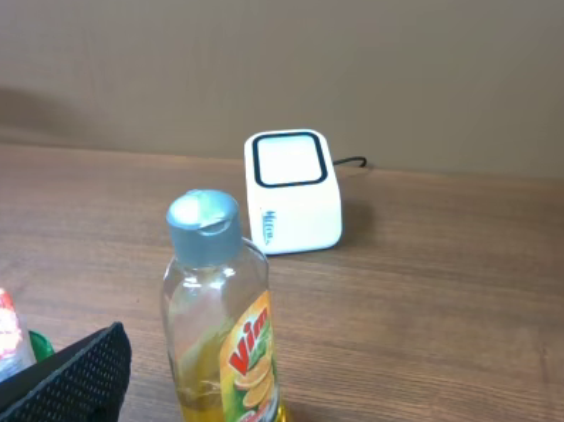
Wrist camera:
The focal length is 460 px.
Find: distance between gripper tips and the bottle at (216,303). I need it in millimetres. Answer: 129 mm
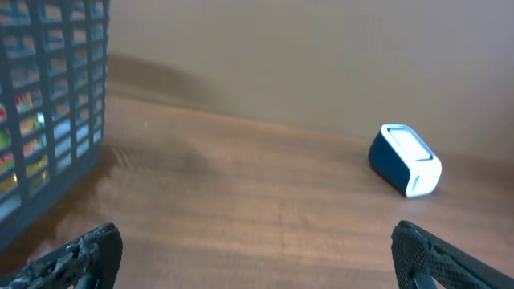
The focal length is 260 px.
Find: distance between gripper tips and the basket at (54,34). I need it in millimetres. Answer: 260 mm
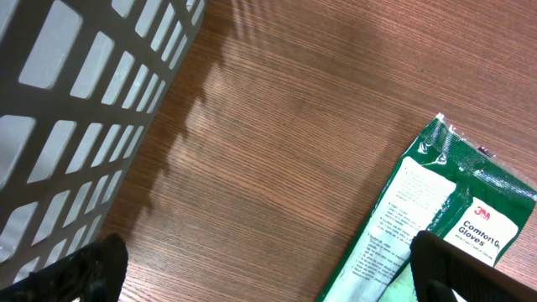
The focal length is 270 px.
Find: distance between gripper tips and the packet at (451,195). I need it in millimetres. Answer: 223 mm
